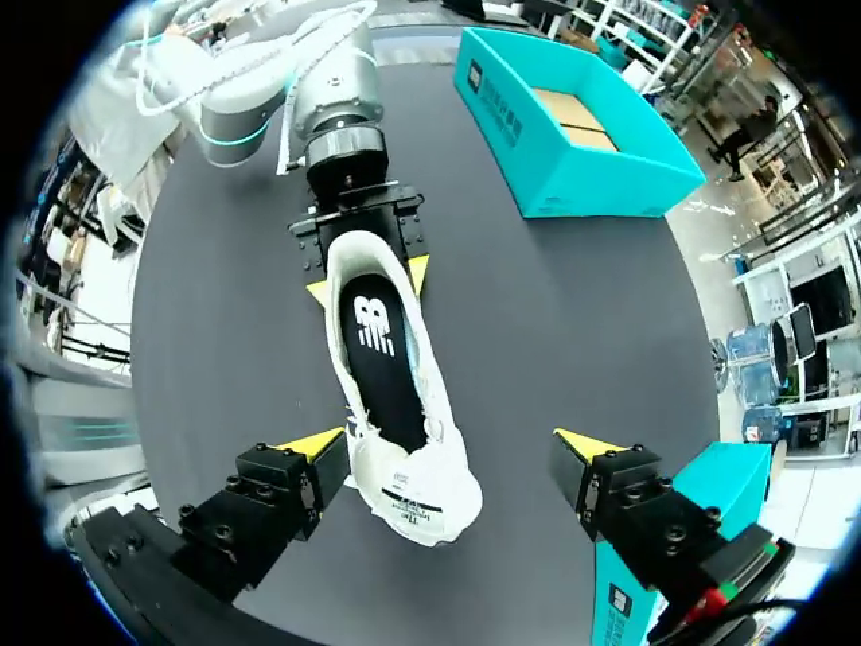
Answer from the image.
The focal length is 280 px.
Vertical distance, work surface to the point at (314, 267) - 6.1 cm
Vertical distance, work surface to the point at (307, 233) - 7.1 cm
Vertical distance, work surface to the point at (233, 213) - 0.0 cm
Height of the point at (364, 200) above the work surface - 7.9 cm
